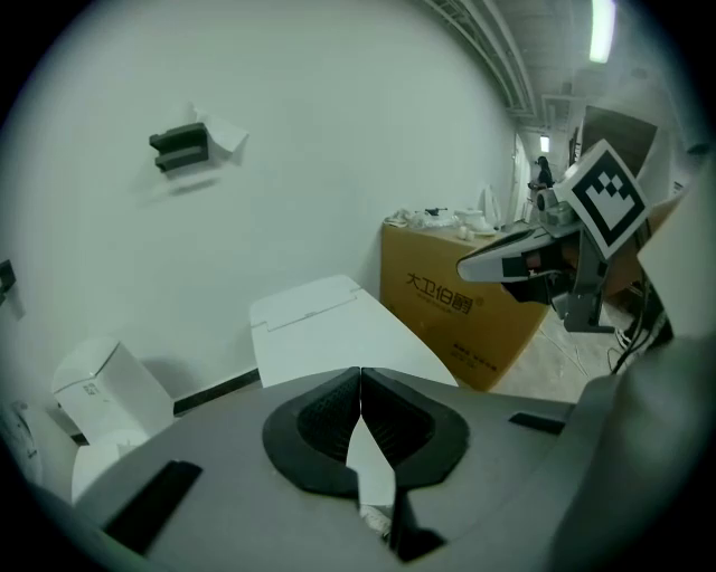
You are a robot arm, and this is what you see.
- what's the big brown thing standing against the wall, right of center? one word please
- box
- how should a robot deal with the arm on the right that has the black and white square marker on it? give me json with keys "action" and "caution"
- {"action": "leave it alone and steer around it", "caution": "don't bump the arm or cover its marker"}
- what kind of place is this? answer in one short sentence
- it's an indoor room with a plain pale wall and ceiling lights in the back.
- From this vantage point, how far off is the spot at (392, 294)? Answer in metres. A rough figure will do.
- 1.00 m
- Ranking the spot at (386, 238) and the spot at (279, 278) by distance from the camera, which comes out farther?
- The spot at (386, 238)
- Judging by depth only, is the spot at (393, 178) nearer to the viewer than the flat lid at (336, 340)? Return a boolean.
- False
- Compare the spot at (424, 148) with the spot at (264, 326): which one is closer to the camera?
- The spot at (264, 326)
